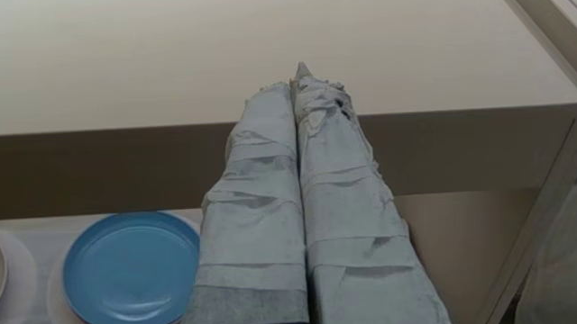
The spot at 87,141 appears at a camera distance of 15.2 in.
The estimated distance from the spot at 270,0 to the spot at 502,84 is 8.2 in.
In camera coordinates, the spot at 506,223 has a depth of 22.4 in.
The camera sees the spot at 502,84 at a depth of 17.2 in.
The distance from the camera to the spot at 270,0 is 20.1 in.
The camera is separated from the spot at 114,291 by 29.8 in.
